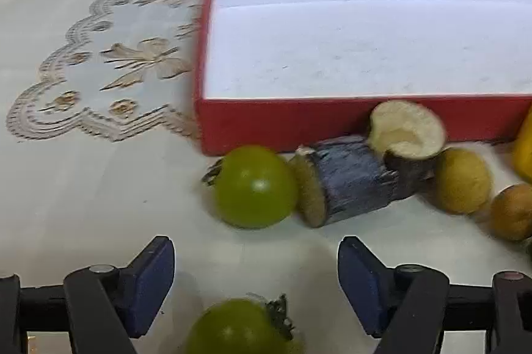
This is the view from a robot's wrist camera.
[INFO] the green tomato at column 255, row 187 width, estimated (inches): 1.3
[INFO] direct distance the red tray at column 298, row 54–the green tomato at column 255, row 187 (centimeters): 14.3
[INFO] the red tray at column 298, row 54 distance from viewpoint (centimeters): 29.9
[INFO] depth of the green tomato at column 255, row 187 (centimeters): 18.0
